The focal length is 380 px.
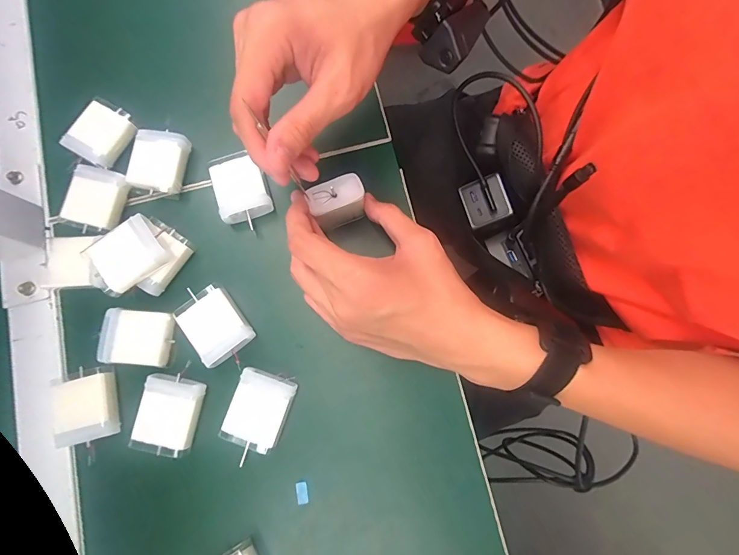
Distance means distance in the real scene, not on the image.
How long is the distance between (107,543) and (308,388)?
18.1cm

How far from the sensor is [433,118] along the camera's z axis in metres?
0.494

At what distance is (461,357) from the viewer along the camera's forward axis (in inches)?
10.07

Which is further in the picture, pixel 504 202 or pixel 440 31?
pixel 504 202

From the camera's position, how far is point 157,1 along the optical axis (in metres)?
0.417

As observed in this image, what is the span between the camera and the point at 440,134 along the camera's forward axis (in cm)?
48.6

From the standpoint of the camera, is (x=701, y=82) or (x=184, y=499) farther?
(x=184, y=499)

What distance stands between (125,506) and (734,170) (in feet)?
1.456

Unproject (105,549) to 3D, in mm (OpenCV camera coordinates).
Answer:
(-192, 197, 277)

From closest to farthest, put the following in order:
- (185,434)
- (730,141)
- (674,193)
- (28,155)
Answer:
(730,141), (674,193), (185,434), (28,155)

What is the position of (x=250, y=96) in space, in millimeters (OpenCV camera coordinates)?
(-65, -99, 209)

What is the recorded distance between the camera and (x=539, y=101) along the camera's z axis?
0.420m

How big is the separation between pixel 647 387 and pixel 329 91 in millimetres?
270

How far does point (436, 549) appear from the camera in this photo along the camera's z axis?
27.4cm

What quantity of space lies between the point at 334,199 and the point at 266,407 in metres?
0.157

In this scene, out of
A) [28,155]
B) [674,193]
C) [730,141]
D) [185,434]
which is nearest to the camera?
[730,141]

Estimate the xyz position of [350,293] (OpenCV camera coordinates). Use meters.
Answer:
(-0.012, 0.010, 0.232)

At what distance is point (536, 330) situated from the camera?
25.5cm

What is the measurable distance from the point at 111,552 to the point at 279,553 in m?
0.122

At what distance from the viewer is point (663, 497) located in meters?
1.103

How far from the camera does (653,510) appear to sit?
42.91 inches

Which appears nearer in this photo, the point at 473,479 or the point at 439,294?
the point at 439,294

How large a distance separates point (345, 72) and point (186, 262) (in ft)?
0.632
